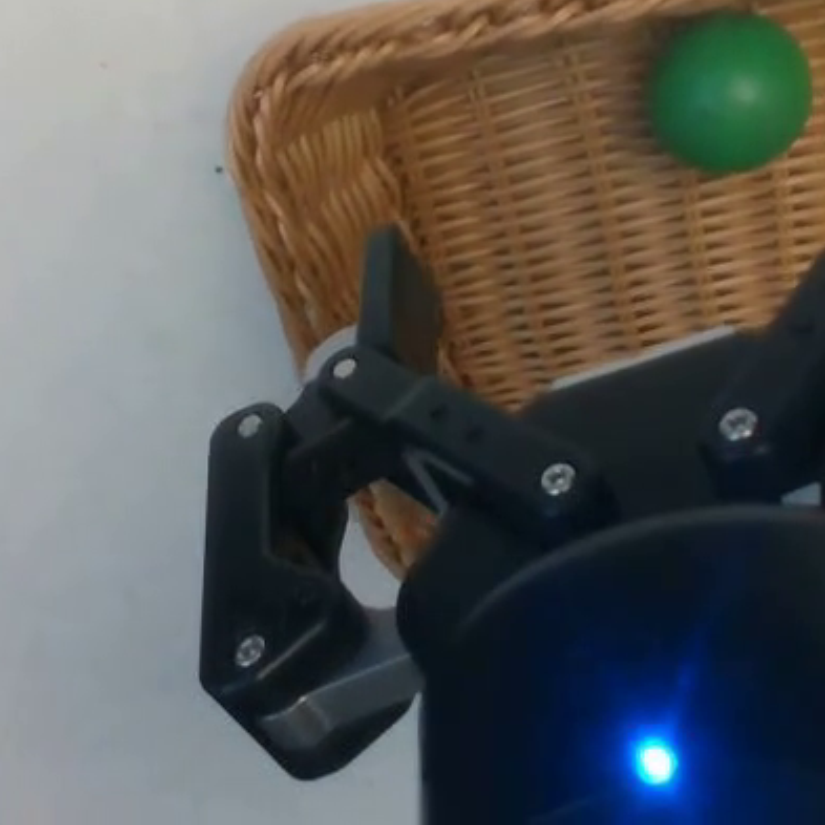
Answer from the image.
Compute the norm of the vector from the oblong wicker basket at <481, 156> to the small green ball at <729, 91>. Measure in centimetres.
It comes to 8 cm.
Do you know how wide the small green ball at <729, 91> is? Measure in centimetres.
The small green ball at <729, 91>: about 5 cm.
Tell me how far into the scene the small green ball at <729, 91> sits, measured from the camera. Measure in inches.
The camera is 13 in from the small green ball at <729, 91>.
